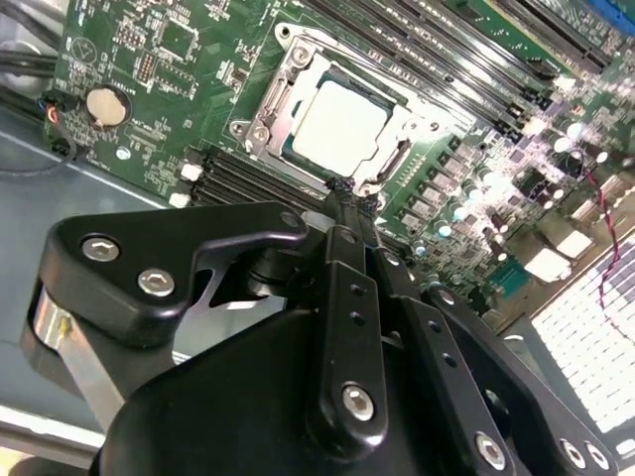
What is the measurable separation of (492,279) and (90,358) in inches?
10.32

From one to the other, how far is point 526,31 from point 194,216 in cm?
17.0

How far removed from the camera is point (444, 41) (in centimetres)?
19.3

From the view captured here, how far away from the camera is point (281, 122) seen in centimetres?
21.0

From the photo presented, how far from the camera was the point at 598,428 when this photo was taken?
0.609 feet

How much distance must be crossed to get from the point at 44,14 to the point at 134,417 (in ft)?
0.78

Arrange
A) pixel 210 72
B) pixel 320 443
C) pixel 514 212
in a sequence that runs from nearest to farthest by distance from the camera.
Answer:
pixel 320 443 → pixel 210 72 → pixel 514 212

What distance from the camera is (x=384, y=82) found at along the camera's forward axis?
0.671ft

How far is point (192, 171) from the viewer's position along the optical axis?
21.5 centimetres

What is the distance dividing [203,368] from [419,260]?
0.21 meters

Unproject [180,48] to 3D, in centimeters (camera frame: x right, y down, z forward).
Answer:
(-6.9, -9.5, 19.8)

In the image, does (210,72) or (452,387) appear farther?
(210,72)

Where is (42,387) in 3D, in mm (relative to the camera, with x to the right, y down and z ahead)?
(-86, 48, 123)

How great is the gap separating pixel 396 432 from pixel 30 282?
155mm

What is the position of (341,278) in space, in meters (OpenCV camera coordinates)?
(0.006, 0.010, 0.093)

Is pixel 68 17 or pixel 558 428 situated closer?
pixel 558 428

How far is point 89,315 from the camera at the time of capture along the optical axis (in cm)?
6.9

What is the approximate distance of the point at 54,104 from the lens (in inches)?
7.77

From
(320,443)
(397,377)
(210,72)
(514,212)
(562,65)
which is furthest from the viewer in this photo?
(514,212)

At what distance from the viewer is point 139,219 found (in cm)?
8.4

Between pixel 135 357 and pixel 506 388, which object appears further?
pixel 506 388

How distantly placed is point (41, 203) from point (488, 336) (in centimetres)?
20.5

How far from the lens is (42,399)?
119 mm
